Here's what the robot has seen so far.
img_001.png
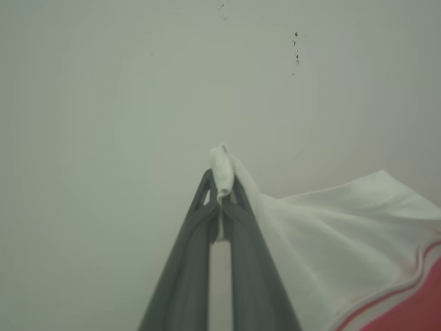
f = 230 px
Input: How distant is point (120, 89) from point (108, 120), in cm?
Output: 5.2 cm
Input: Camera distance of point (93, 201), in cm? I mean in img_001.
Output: 36.6 cm
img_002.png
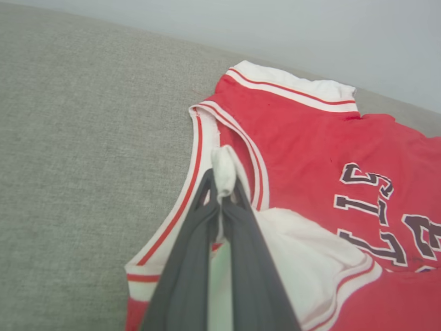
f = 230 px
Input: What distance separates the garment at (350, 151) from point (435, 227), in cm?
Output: 11.3 cm
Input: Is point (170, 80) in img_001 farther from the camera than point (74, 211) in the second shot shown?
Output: yes
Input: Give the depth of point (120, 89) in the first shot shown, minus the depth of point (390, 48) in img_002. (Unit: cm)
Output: -11.2 cm
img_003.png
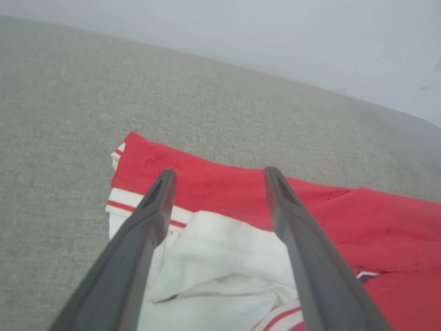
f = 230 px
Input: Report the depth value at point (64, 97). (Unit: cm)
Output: 23.7 cm
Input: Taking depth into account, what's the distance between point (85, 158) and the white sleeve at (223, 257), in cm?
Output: 14.3 cm
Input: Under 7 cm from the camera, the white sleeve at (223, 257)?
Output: no
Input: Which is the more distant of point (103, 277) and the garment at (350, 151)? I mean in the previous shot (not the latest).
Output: the garment at (350, 151)
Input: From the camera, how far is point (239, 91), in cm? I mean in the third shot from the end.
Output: 38.5 cm
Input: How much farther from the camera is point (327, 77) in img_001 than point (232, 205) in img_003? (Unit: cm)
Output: 19.0 cm
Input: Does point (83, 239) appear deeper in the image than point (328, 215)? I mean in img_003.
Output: no
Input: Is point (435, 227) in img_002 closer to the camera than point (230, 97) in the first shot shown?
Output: yes
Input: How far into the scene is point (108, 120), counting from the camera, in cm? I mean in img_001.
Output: 34.9 cm
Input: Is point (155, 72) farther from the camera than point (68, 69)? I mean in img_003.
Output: yes
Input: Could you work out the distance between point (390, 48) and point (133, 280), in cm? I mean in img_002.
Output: 63.2 cm
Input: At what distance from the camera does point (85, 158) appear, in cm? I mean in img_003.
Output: 19.9 cm
